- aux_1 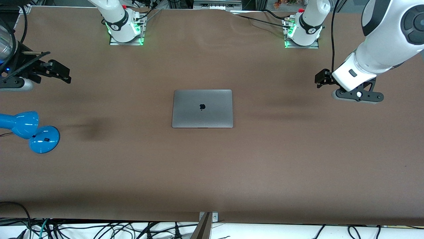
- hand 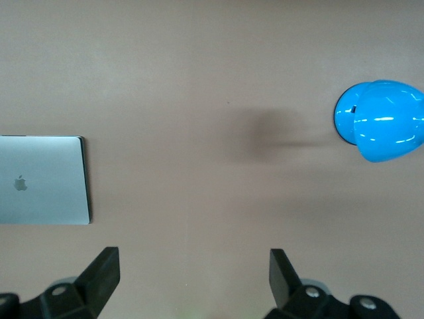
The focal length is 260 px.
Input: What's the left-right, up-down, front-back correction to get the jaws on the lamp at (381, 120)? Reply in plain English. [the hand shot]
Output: Shift 0.237 meters right, 0.092 meters up and 0.186 meters forward.
